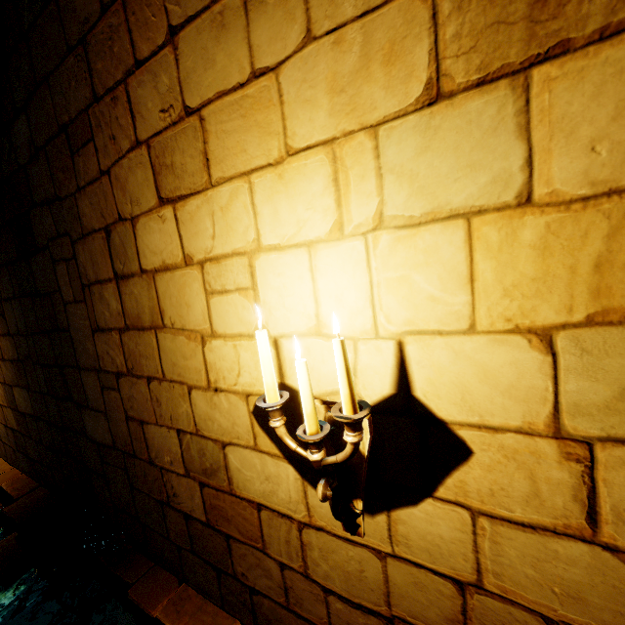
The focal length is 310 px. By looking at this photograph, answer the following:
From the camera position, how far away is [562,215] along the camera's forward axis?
2.71ft

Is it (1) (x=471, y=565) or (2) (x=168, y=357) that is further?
(2) (x=168, y=357)

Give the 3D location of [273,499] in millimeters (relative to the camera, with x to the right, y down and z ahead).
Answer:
(-203, 986, 1648)

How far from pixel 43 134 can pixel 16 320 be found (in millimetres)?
2066

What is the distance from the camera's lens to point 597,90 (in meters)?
0.75

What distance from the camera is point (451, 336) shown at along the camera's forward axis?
1.03 metres

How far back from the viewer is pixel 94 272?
7.24ft

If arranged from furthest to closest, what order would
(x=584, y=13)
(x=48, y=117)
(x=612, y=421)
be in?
(x=48, y=117)
(x=612, y=421)
(x=584, y=13)

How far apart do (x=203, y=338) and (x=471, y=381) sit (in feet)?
4.28

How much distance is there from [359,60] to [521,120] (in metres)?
0.54

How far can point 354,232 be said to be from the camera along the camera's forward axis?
1136 mm

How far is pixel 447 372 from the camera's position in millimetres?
1054

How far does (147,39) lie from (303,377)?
176cm

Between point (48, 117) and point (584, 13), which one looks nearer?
point (584, 13)

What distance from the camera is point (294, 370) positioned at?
1398mm

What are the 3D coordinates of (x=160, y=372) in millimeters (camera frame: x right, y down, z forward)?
(-966, 382, 1987)

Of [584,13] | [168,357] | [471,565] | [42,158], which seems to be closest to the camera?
[584,13]

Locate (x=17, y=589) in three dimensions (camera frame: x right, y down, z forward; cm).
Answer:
(-297, 278, 314)

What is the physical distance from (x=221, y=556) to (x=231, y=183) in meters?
2.27

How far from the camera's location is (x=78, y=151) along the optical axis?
202 cm

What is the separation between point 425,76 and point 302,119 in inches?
17.3

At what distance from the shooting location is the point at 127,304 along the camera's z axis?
6.71ft

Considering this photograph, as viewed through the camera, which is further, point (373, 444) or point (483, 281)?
point (373, 444)
